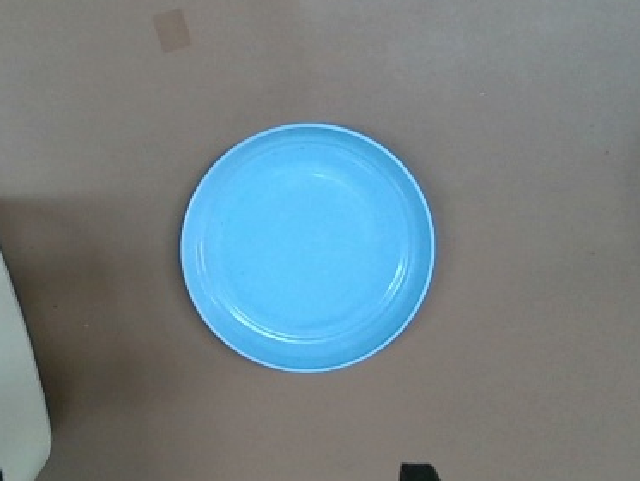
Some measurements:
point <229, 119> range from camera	525mm
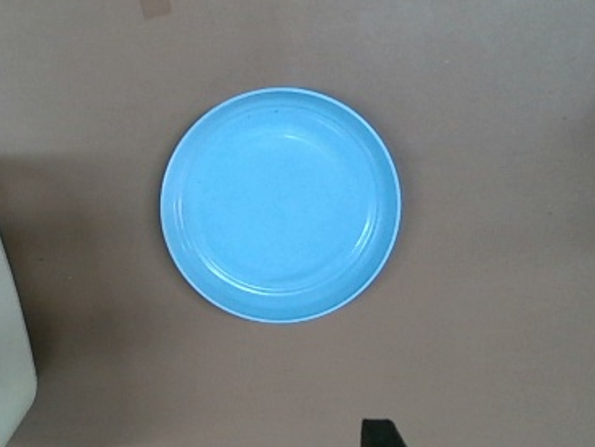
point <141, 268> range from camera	545mm
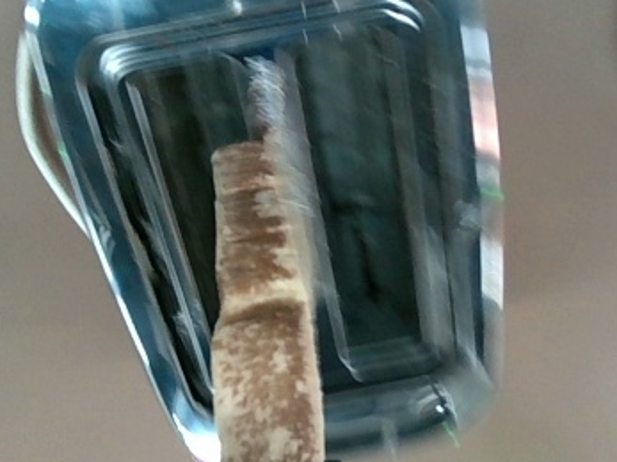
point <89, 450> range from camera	542mm
